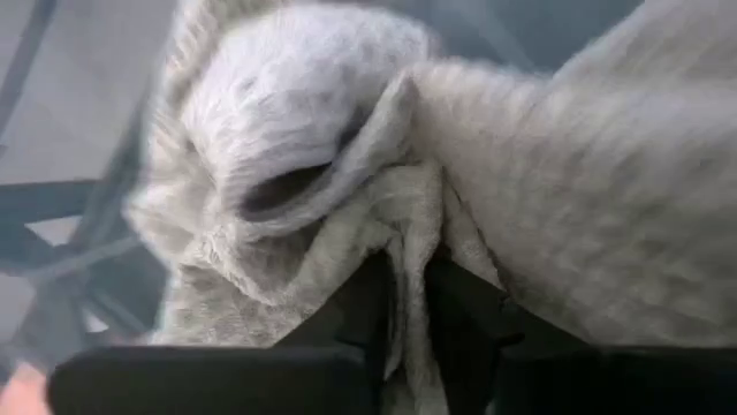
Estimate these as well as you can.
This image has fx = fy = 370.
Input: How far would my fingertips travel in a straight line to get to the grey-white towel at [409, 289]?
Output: approx. 22 mm
